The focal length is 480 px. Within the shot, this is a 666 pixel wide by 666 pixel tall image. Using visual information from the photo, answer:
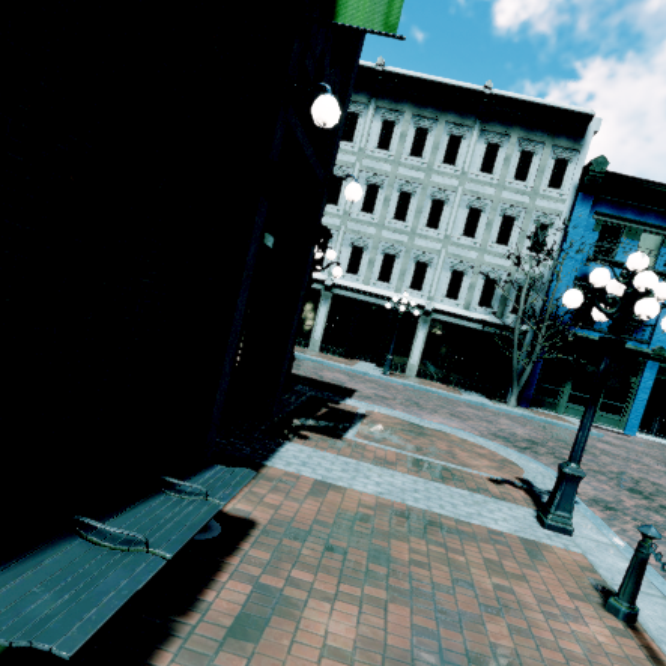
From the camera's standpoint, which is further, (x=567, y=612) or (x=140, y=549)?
(x=567, y=612)

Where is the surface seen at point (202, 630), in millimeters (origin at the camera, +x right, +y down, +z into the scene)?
(-796, 1819, 2800)

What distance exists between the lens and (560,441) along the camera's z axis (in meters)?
15.0

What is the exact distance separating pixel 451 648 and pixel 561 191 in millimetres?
23477

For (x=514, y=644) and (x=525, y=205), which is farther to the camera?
(x=525, y=205)

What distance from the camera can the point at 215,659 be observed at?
2.60 meters

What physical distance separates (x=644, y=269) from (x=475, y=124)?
1969 cm

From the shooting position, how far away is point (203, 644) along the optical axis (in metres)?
2.69

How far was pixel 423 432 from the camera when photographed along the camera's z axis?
10537 mm

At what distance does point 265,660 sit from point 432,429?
9.47 metres

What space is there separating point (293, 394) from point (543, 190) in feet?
58.3

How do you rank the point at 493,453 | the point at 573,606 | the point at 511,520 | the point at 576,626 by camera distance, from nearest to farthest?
the point at 576,626, the point at 573,606, the point at 511,520, the point at 493,453

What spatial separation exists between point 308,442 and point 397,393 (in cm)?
997

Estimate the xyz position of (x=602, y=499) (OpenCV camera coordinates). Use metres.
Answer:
(5.18, 3.22, 8.78)

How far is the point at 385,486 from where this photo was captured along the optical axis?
6187 millimetres

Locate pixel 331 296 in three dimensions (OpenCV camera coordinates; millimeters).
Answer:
(-37, -1676, 24118)

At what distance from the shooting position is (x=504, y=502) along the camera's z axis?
6677 mm

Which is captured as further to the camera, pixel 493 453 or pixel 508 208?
pixel 508 208

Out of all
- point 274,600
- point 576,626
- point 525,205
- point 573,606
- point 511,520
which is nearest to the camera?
point 274,600

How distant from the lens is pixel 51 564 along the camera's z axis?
2.28m

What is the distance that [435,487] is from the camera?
6.62m

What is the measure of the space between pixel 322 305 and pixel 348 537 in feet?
65.6

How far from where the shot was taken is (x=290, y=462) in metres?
6.27
